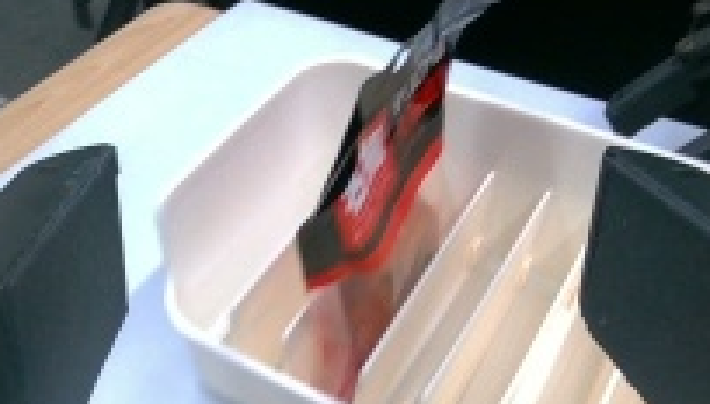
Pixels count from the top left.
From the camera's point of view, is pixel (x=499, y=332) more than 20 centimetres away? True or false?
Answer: true
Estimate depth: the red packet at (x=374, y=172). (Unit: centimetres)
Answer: 23.4 centimetres from the camera.
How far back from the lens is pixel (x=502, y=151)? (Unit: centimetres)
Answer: Depth: 33.0 centimetres.
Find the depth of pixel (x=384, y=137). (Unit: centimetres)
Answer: Roughly 23.5 centimetres from the viewpoint.
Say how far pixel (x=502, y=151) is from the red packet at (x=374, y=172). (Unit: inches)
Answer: approx 4.4 inches
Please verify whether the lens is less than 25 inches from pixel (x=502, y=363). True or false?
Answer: true
